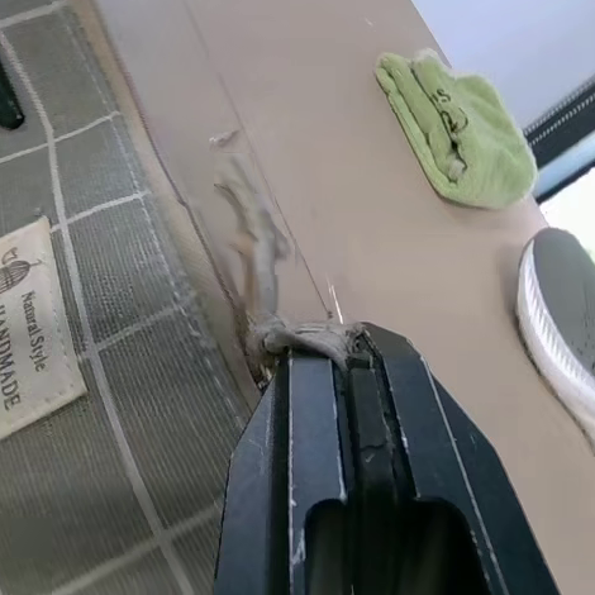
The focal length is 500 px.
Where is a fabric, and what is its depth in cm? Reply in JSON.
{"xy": [474, 155], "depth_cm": 36.0}
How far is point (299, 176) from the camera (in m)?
0.304
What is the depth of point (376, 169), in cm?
35.5
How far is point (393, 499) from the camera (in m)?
0.060
